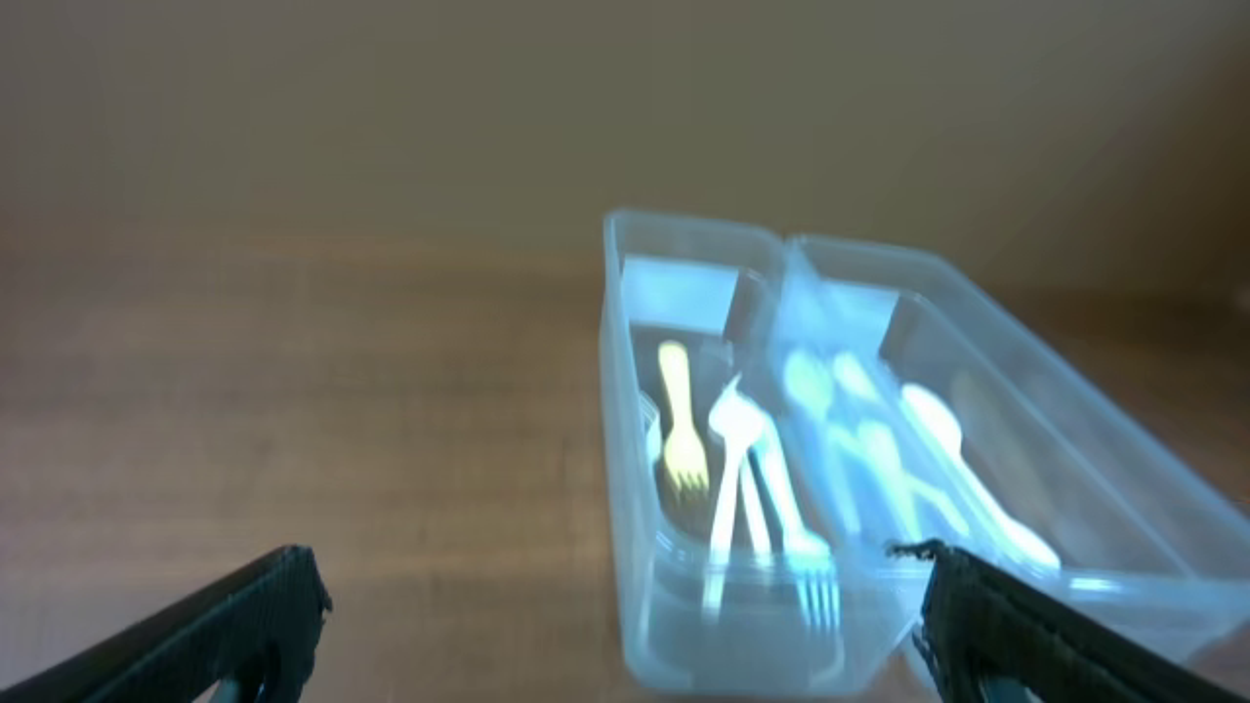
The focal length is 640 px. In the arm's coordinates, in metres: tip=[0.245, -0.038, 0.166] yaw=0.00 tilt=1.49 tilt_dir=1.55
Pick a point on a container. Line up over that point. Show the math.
Container: at (823, 332)
Where the gripper would land: below the picture
Error right in the picture ≈ 0.150 m
Error up in the picture ≈ 0.300 m
Picture right, in the arm's axes = (cos(yaw), sin(yaw)) = (cos(0.00), sin(0.00)) = (1.000, 0.000)
Picture up, in the arm's axes = (-sin(yaw), cos(yaw)) = (0.000, 1.000)
Move = error right × picture right + error up × picture up = 0.150 × (1.000, 0.000) + 0.300 × (0.000, 1.000) = (0.150, 0.300) m
Goal = tip + move = (0.245, -0.038) + (0.150, 0.300) = (0.395, 0.262) m
Length of the move = √(0.150² + 0.300²) = 0.335 m
Lined up before the move (within 0.02 m)? 0.335 ≥ 0.02, so no
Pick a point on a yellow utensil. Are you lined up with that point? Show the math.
Yellow utensil: at (684, 448)
Where the gripper would land: below the picture
Error right in the picture ≈ 0.066 m
Error up in the picture ≈ 0.243 m
Picture right, in the arm's axes = (cos(yaw), sin(yaw)) = (cos(0.00), sin(0.00)) = (1.000, 0.000)
Picture up, in the arm's axes = (-sin(yaw), cos(yaw)) = (0.000, 1.000)
Move = error right × picture right + error up × picture up = 0.066 × (1.000, 0.000) + 0.243 × (0.000, 1.000) = (0.066, 0.243) m
Goal = tip + move = (0.245, -0.038) + (0.066, 0.243) = (0.311, 0.205) m
Length of the move = √(0.066² + 0.243²) = 0.252 m
Lined up (within 0.02 m)? 0.252 ≥ 0.02, so no
